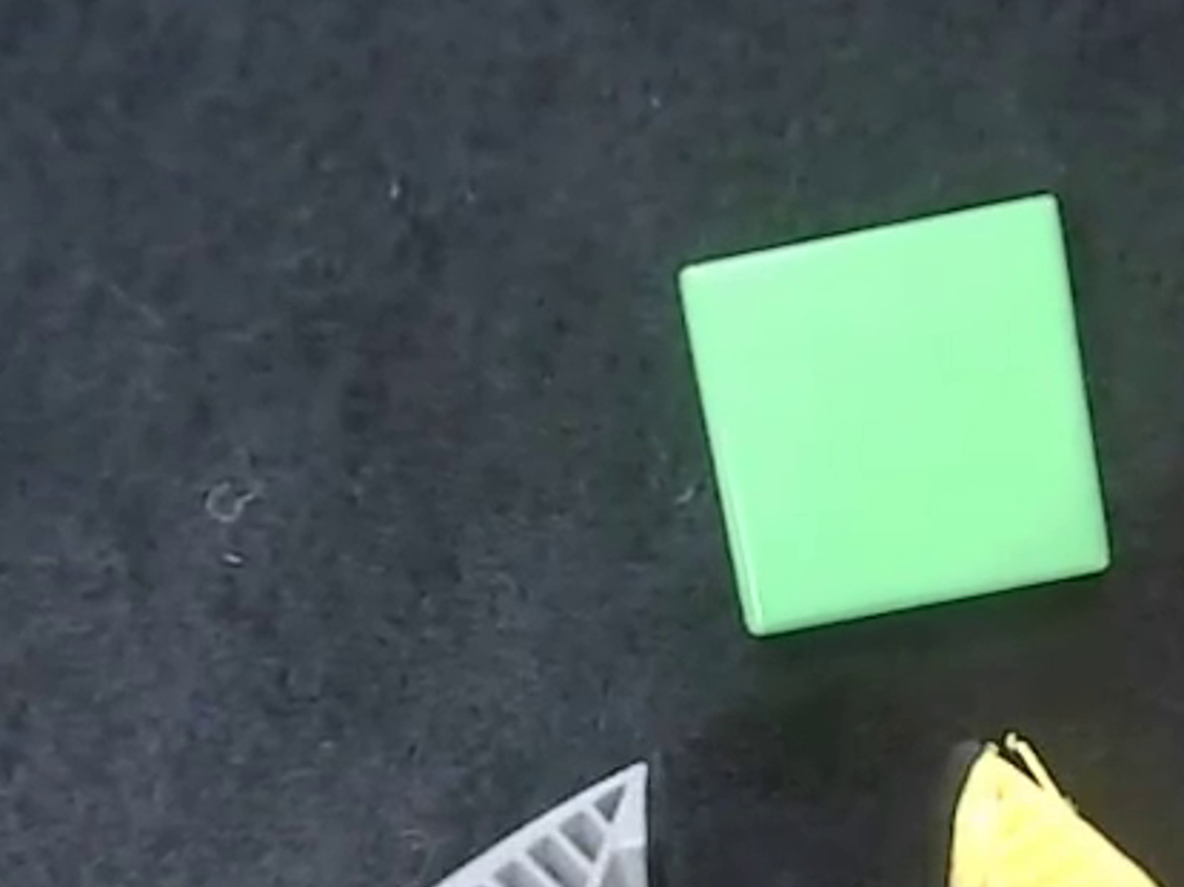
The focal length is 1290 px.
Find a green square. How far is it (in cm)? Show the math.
Pixel: (894, 414)
Endpoints: (864, 228), (938, 603)
Size in the image = √((938 - 864)² + (603 - 228)²) = 382 px
Real size ≈ 3.5 cm
Depth = focal length × real size / size in the image = 1290 × 3.5 / 382 = 11.8 cm
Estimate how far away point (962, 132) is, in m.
0.12
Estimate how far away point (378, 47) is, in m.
0.12
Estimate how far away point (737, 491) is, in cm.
12.1
